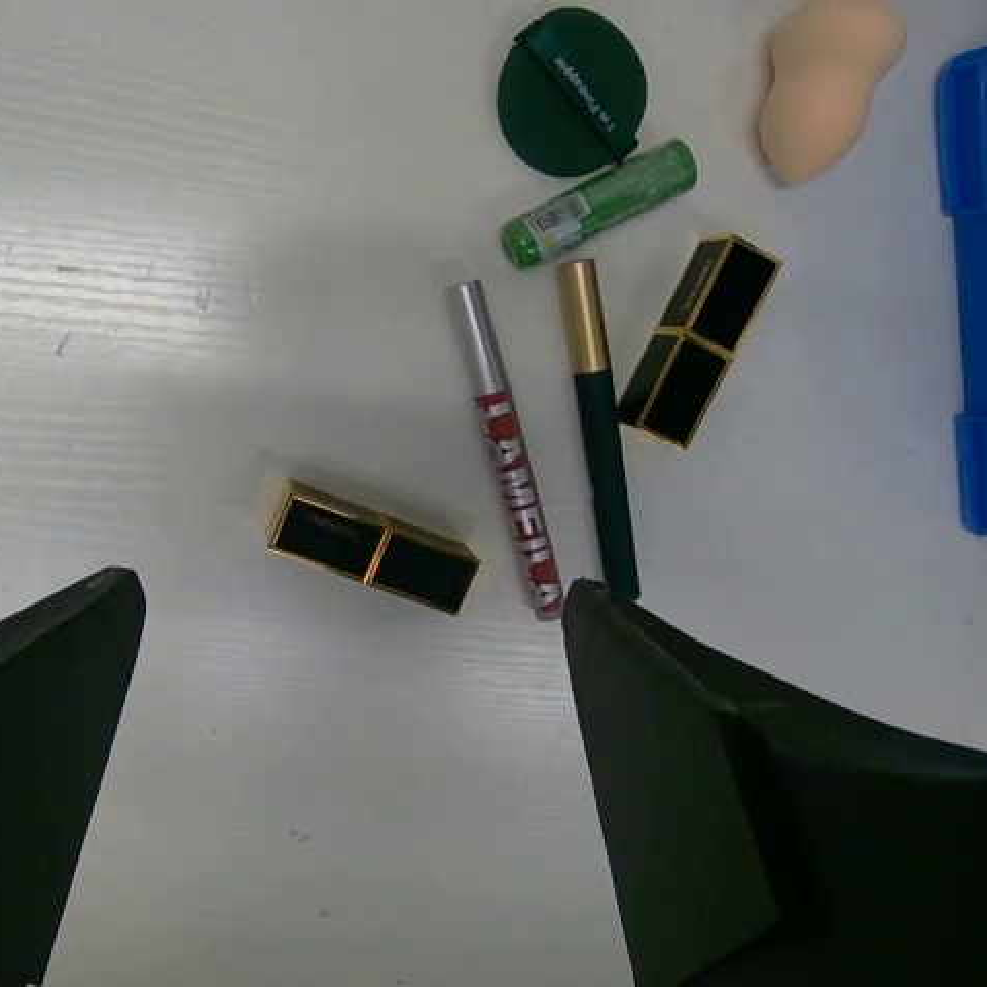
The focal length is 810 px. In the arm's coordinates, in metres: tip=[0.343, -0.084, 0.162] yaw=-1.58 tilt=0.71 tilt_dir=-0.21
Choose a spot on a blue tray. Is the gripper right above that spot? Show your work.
Blue tray: at (985, 87)
Spot straight below the gripper: (297, 468)
Offset right in the image: about 0.237 m
Offset up in the image: about 0.133 m
Image right, in the arm's axes = (cos(yaw), sin(yaw)) = (cos(-1.58), sin(-1.58)) = (-0.009, -1.000)
Image up, in the arm's axes = (-sin(yaw), cos(yaw)) = (1.000, -0.009)
Move = offset right * image right + offset up * image up = 0.237 * (-0.009, -1.000) + 0.133 * (1.000, -0.009) = (0.131, -0.238) m
Goal = tip + move = (0.343, -0.084) + (0.131, -0.238) = (0.474, -0.322) m
Length of the move = sqrt(0.131^2 + (-0.238)^2) = 0.272 m
Lined up (within 0.02 m)? 0.272 >= 0.02, so no
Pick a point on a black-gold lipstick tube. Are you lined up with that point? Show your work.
Black-gold lipstick tube: at (578, 286)
Spot straight below the gripper: (297, 468)
Offset right in the image: about 0.098 m
Offset up in the image: about 0.065 m
Image right, in the arm's axes = (cos(yaw), sin(yaw)) = (cos(-1.58), sin(-1.58)) = (-0.009, -1.000)
Image up, in the arm's axes = (-sin(yaw), cos(yaw)) = (1.000, -0.009)
Move = offset right * image right + offset up * image up = 0.098 * (-0.009, -1.000) + 0.065 * (1.000, -0.009) = (0.064, -0.099) m
Goal = tip + move = (0.343, -0.084) + (0.064, -0.099) = (0.407, -0.183) m
Length of the move = sqrt(0.064^2 + (-0.099)^2) = 0.118 m
Lined up (within 0.02 m)? 0.118 >= 0.02, so no
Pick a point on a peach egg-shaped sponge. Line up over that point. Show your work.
Peach egg-shaped sponge: at (835, 50)
Spot straight below the gripper: (297, 468)
Offset right in the image: about 0.171 m
Offset up in the image: about 0.139 m
Image right, in the arm's axes = (cos(yaw), sin(yaw)) = (cos(-1.58), sin(-1.58)) = (-0.009, -1.000)
Image up, in the arm's axes = (-sin(yaw), cos(yaw)) = (1.000, -0.009)
Move = offset right * image right + offset up * image up = 0.171 * (-0.009, -1.000) + 0.139 * (1.000, -0.009) = (0.137, -0.172) m
Goal = tip + move = (0.343, -0.084) + (0.137, -0.172) = (0.480, -0.256) m
Length of the move = sqrt(0.137^2 + (-0.172)^2) = 0.220 m
Already lined up (within 0.02 m)? 0.220 >= 0.02, so no
